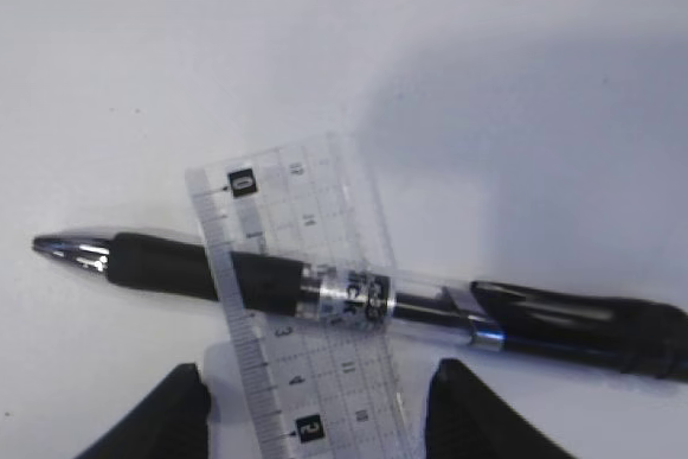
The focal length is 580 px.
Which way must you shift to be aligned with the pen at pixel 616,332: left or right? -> right
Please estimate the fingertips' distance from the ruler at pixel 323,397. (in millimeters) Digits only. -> 7
